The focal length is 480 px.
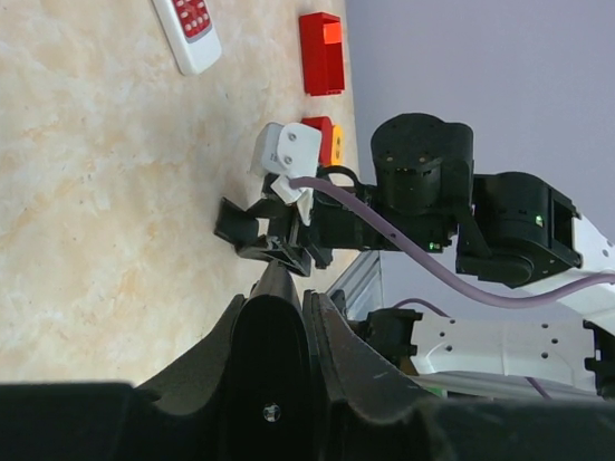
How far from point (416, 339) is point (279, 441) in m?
0.529

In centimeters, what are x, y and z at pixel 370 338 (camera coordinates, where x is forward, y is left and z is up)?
(62.3, -7.9, -13.9)

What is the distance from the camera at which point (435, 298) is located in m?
0.941

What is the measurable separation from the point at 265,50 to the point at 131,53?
0.707 feet

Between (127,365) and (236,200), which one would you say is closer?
(127,365)

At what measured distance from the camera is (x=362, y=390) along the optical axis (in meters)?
0.082

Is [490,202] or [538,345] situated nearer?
[490,202]

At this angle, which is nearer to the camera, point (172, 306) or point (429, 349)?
point (172, 306)

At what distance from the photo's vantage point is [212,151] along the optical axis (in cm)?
46.5

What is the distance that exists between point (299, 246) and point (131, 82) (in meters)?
0.186

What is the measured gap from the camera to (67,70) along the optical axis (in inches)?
12.37

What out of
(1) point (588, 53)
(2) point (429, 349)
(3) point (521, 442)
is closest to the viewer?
(3) point (521, 442)

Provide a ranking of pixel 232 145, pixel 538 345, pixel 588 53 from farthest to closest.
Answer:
1. pixel 588 53
2. pixel 538 345
3. pixel 232 145

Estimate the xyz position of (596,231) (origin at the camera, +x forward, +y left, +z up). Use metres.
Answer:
(0.405, -0.236, -0.001)

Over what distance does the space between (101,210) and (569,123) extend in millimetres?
705

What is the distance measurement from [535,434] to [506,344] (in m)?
0.567

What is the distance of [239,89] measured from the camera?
50.4cm

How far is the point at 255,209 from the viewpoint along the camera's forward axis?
49.8 cm

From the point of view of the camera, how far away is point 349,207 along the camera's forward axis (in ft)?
1.253

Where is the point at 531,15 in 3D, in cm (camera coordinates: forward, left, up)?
(73.4, -33.1, 31.9)

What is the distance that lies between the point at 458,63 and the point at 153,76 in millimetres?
565

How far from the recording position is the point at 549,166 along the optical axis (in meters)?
0.786

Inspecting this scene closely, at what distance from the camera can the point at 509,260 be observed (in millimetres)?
364
